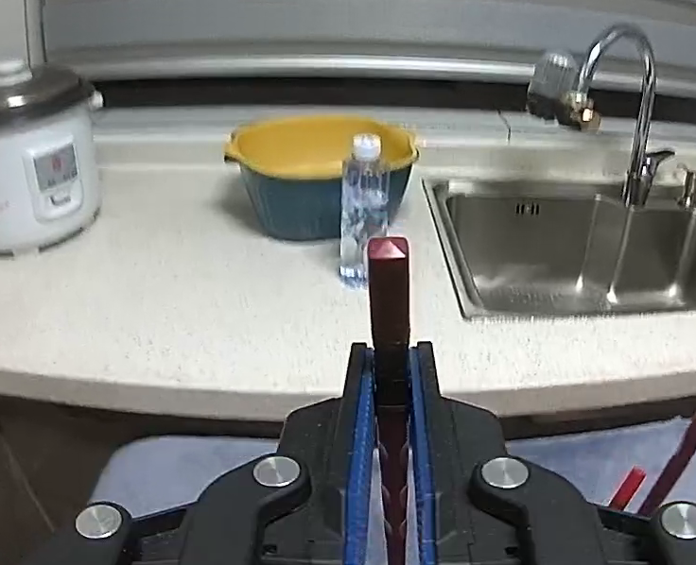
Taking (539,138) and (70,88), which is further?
(539,138)

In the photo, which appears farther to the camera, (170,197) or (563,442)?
(170,197)

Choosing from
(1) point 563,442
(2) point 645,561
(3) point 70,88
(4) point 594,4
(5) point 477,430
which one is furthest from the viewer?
(4) point 594,4

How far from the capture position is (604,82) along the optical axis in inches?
39.44

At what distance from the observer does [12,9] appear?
88.3 centimetres

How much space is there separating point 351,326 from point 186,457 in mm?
232

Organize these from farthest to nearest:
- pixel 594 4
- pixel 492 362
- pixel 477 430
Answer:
1. pixel 594 4
2. pixel 492 362
3. pixel 477 430

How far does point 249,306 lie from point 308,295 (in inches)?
2.92

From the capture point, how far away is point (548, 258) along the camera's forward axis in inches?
41.20

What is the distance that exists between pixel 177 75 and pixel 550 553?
3.548 feet

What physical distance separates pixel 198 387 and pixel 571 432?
39.8 cm

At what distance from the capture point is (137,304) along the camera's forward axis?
26.41 inches

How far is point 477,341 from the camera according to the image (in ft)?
2.05

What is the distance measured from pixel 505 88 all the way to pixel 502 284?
38.5 cm

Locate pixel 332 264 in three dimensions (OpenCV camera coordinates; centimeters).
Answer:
(-2.0, -2.4, 76.4)

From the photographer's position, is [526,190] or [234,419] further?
[526,190]

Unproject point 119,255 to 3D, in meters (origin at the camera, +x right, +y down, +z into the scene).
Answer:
(-0.319, -0.031, 0.769)

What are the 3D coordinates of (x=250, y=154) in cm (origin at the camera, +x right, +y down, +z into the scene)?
(-14.8, -18.9, 84.8)

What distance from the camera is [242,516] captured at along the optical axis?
0.08 metres

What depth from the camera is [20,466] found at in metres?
0.67

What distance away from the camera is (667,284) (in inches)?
40.37

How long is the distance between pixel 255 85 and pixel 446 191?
41.5 centimetres

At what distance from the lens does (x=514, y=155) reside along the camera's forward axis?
103.5 cm
